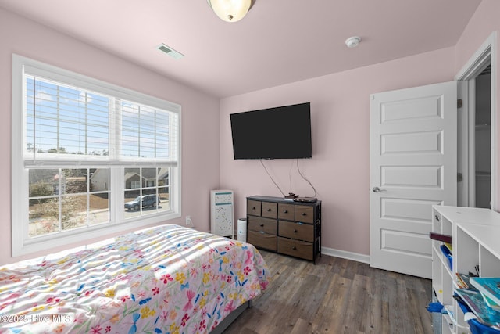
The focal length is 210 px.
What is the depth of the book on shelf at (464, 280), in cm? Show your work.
Edges: (455, 277), (470, 277)
Actual span: about 8.2 cm
Span in the image = 470 - 455 = 15 px
Depth = focal length * actual span / span in the image = 210 * 8.2 / 15 = 114.8 cm
